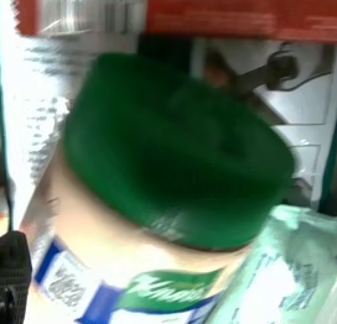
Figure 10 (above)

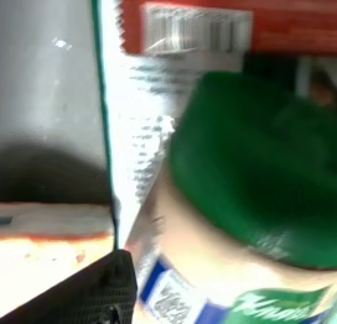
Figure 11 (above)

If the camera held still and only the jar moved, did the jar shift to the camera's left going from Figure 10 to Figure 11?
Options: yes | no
no
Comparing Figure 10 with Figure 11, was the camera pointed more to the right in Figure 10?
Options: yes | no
yes
